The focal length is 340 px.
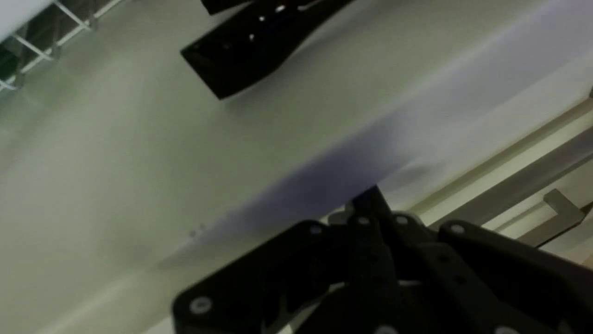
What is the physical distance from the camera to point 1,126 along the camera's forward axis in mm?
224

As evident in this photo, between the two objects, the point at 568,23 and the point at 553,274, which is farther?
the point at 568,23

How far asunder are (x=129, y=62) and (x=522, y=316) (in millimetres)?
214

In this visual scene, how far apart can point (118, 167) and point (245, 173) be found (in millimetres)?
71

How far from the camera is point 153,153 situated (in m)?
0.152

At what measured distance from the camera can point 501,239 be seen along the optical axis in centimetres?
11.4

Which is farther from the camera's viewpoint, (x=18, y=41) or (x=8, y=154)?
(x=18, y=41)

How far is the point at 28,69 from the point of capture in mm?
243

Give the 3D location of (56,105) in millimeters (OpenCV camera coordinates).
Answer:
(-148, -39, 208)

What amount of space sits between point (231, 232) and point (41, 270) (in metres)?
0.088

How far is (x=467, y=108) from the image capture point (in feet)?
0.452

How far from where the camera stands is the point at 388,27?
0.131 meters

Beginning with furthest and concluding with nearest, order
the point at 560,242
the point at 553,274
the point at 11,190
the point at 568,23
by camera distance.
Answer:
the point at 560,242, the point at 11,190, the point at 568,23, the point at 553,274

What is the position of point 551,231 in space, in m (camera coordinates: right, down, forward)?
(0.156, 0.039, 0.210)

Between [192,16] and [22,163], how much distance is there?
127mm

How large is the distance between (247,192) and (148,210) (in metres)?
0.045

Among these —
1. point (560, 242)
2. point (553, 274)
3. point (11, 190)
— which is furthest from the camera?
point (560, 242)

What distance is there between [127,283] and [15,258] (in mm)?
71

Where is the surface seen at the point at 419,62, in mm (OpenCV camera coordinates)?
(42, -37, 119)

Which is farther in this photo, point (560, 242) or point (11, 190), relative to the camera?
point (560, 242)

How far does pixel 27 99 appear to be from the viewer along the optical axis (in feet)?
0.749

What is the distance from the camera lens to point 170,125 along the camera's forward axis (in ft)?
0.514

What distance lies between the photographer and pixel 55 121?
7.87 inches
